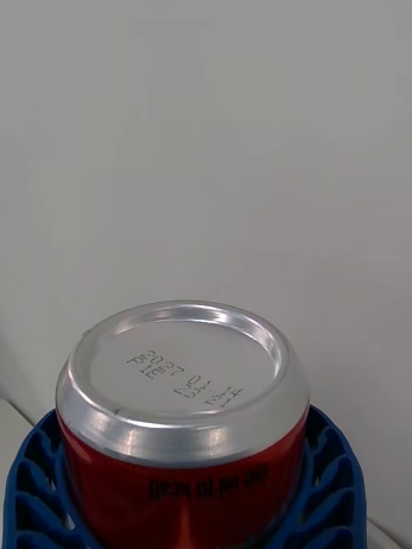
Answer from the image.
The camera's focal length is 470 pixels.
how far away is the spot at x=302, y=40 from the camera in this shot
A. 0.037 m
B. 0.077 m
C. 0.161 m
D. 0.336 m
C

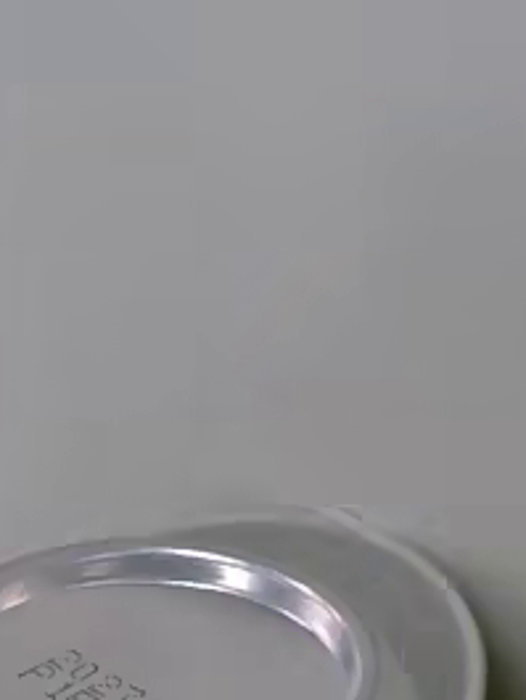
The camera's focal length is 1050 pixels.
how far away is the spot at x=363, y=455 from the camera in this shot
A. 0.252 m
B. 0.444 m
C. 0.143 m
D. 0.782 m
B

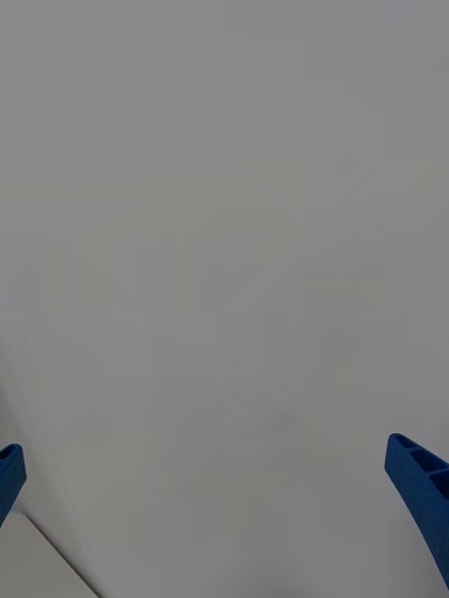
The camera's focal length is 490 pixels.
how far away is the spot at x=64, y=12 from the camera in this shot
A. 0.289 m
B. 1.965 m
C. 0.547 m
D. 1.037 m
A

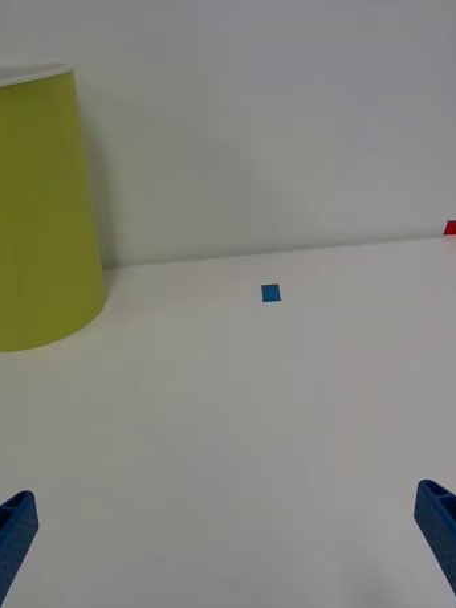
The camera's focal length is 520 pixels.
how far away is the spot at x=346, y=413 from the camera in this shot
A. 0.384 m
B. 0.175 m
A

